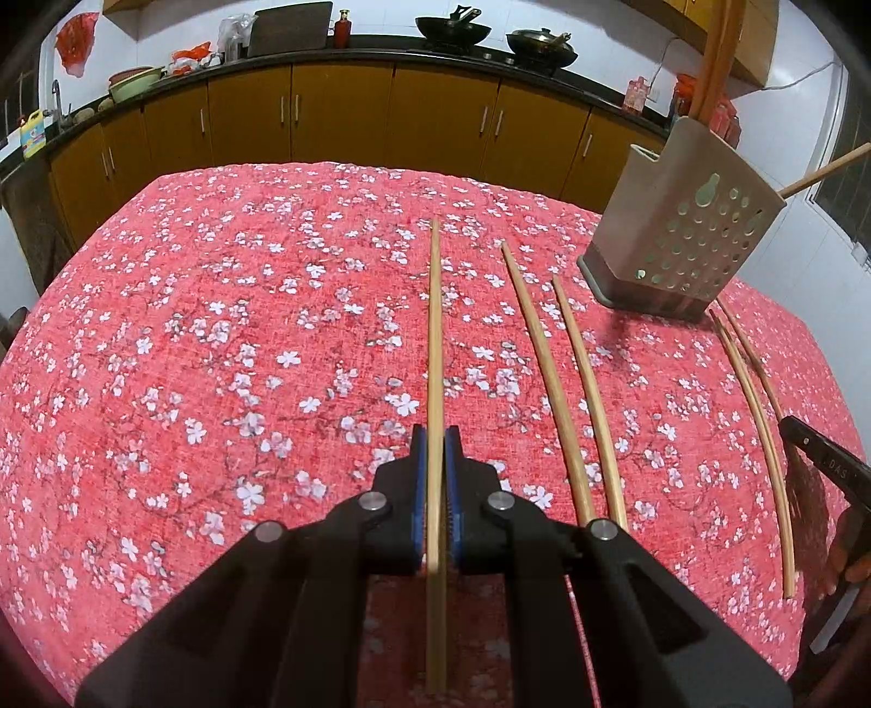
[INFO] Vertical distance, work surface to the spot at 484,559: 5 cm
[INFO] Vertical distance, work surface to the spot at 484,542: 5 cm
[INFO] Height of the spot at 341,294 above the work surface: 0 cm
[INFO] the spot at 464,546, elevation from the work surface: 5 cm
